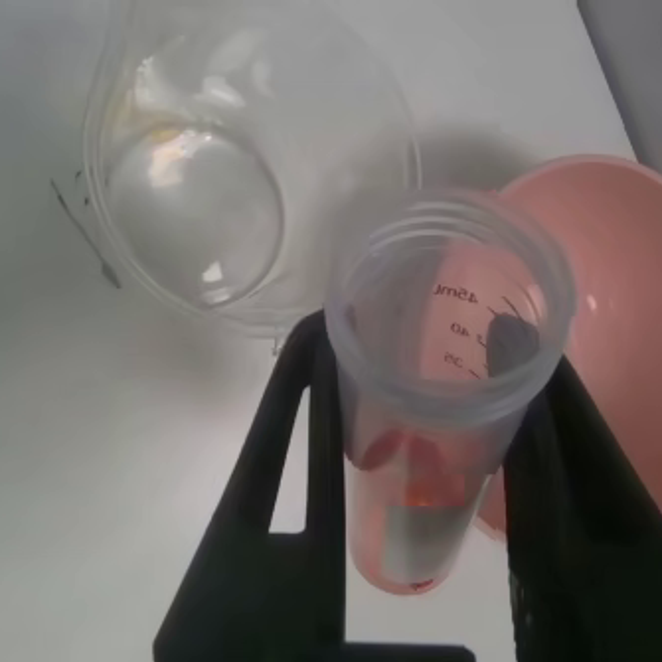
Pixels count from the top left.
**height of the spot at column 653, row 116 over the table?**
18 mm

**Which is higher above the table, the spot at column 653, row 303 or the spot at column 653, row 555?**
The spot at column 653, row 555

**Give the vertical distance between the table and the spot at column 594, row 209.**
49 mm

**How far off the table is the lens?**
253 mm

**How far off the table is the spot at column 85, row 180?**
0 mm

